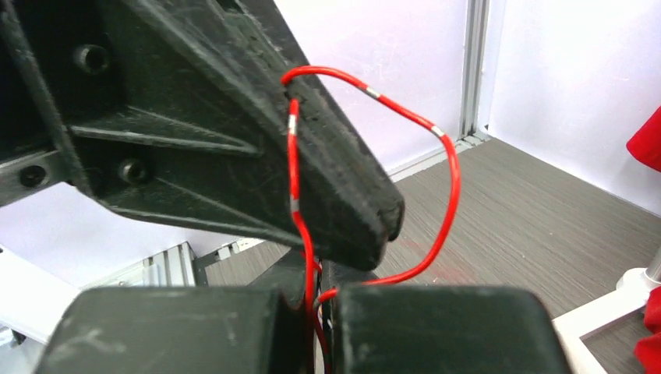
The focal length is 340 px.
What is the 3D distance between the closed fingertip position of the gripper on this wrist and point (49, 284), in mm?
334

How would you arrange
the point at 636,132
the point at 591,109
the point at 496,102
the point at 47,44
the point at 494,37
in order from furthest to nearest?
the point at 496,102
the point at 494,37
the point at 591,109
the point at 636,132
the point at 47,44

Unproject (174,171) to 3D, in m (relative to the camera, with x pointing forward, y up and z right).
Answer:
(0.093, 0.005, -0.042)

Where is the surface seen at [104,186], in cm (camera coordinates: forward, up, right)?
(9.2, 0.1, -6.1)

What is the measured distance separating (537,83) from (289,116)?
751 mm

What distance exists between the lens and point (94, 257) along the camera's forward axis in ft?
2.057

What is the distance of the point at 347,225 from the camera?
0.076 metres

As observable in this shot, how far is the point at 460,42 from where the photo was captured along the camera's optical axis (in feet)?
2.404

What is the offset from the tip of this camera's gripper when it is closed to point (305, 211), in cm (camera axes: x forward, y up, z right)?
(-7.1, 1.3, -0.2)

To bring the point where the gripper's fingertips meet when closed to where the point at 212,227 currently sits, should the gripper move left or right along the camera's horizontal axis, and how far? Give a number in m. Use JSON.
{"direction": "left", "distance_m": 0.027}

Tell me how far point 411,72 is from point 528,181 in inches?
12.82

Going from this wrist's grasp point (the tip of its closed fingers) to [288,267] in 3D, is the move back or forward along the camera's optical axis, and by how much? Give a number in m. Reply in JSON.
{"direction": "back", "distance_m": 0.055}

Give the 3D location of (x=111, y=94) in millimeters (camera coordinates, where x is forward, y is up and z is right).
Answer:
(83, 24, -53)

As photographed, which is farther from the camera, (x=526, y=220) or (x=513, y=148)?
(x=513, y=148)

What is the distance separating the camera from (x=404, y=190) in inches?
27.74

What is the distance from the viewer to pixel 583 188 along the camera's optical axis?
24.25 inches

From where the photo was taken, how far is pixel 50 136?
9.2 cm

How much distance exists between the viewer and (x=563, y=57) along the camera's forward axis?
592 mm

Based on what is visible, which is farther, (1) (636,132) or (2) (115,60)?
(1) (636,132)

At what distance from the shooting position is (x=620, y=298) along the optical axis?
0.430 meters

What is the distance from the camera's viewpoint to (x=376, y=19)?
626 millimetres

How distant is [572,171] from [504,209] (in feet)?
0.587

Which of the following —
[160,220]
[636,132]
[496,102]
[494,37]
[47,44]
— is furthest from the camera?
[496,102]

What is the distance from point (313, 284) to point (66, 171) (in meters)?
0.076

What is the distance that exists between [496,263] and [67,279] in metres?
0.762

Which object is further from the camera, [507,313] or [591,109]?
[591,109]

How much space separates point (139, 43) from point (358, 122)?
2.226 ft
